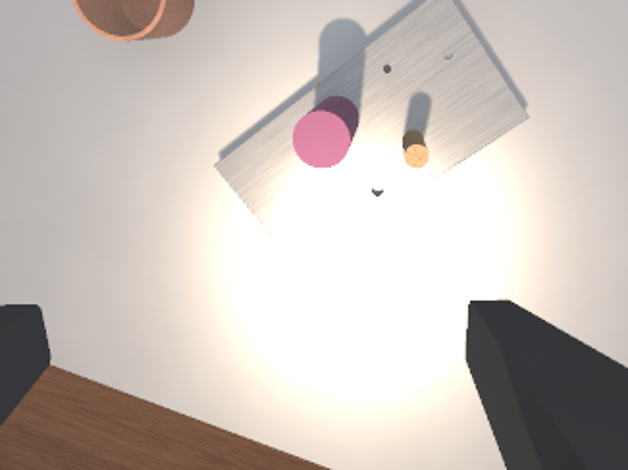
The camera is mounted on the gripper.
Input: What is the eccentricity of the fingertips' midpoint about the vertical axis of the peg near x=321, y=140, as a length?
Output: 1.7 cm.
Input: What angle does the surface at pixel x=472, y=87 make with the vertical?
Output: 90°.
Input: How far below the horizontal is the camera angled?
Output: 66°.
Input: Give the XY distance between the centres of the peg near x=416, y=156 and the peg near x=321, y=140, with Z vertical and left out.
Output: 4.5 cm.
